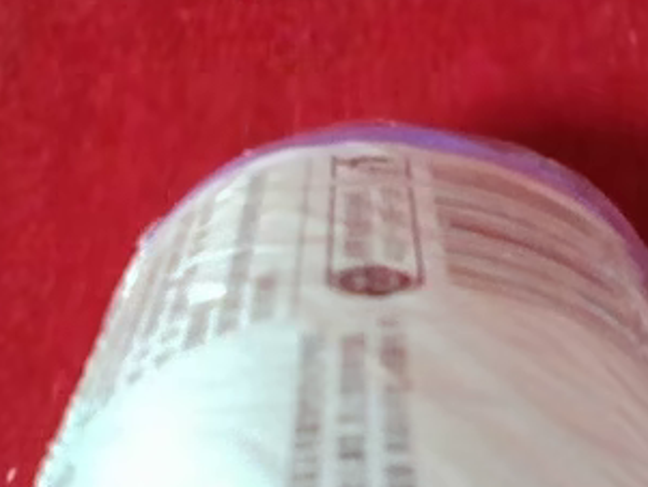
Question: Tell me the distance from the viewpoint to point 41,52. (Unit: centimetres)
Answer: 18.5cm

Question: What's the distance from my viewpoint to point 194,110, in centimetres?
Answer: 18.3cm

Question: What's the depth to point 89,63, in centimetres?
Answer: 18.4cm

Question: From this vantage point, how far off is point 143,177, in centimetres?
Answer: 18.8cm

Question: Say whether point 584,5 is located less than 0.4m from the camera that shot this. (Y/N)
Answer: Y

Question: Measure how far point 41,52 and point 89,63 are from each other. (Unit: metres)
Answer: 0.007m

